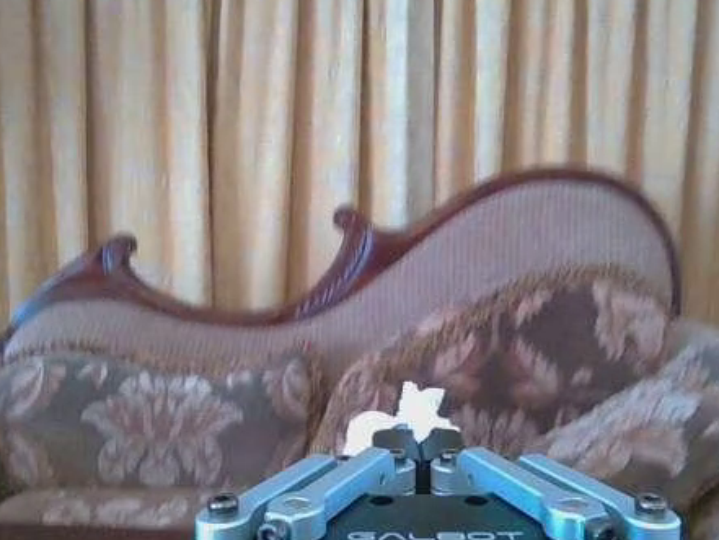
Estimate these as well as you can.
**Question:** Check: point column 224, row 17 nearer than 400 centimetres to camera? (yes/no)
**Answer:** yes

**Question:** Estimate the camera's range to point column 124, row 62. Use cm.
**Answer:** approximately 206.8 centimetres

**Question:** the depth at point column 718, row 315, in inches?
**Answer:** approximately 81.9 inches

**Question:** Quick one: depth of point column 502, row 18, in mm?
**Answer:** approximately 2005 millimetres

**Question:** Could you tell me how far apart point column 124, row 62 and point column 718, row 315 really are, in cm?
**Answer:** approximately 210.5 centimetres

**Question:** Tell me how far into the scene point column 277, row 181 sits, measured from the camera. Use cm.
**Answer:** approximately 207.9 centimetres

